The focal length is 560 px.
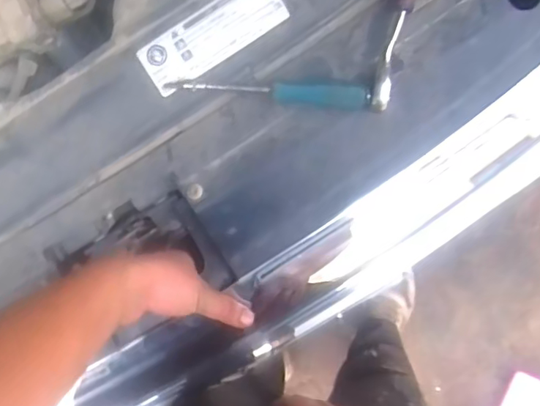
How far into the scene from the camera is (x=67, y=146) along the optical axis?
0.487 meters

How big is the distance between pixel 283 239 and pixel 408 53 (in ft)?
0.643

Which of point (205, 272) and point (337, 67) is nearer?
point (337, 67)

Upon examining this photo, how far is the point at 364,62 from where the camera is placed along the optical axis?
48.5 centimetres

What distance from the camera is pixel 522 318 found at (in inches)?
49.95

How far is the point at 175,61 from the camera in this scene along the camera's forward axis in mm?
474

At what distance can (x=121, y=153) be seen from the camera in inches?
19.45

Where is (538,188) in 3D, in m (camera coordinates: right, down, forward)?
(0.584, -0.031, 1.229)

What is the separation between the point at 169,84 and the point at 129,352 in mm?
256

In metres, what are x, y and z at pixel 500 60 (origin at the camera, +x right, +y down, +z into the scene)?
(0.200, -0.123, 0.488)

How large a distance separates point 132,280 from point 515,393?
3.527 ft

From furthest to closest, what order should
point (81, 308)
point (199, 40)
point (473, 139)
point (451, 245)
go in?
point (451, 245) → point (473, 139) → point (199, 40) → point (81, 308)

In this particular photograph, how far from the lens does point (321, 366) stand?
1314mm

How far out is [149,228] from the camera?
21.62 inches

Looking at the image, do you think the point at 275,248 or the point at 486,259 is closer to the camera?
the point at 275,248

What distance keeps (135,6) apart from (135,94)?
0.084 metres

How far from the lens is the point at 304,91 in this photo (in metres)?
0.473

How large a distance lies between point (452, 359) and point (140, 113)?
1.047 metres

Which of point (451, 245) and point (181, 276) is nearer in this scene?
point (181, 276)

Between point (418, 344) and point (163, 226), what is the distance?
2.947ft

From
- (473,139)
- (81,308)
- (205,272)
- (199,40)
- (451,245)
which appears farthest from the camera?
(451,245)

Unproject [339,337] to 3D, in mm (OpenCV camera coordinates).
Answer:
(161, 309, 1299)

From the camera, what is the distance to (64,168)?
492 millimetres
